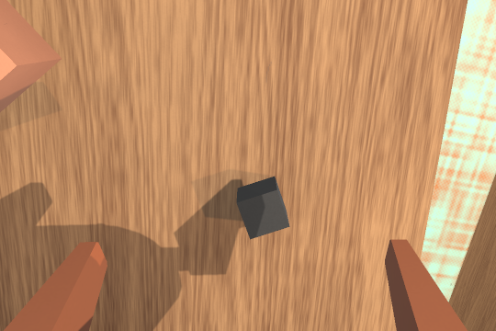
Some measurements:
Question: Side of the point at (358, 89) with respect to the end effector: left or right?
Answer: For the point at (358, 89), it's right.

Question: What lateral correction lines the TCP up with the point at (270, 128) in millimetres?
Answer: Should be 4 mm to the right.

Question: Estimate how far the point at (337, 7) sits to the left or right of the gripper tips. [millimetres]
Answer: It comes to 37 mm to the right.

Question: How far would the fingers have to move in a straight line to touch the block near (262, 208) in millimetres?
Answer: It measures 88 mm.

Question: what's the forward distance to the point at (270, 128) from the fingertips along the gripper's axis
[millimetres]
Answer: Close to 102 mm.

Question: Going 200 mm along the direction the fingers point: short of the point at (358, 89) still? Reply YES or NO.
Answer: NO

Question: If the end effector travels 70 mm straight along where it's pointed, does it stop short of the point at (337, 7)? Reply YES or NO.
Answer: YES

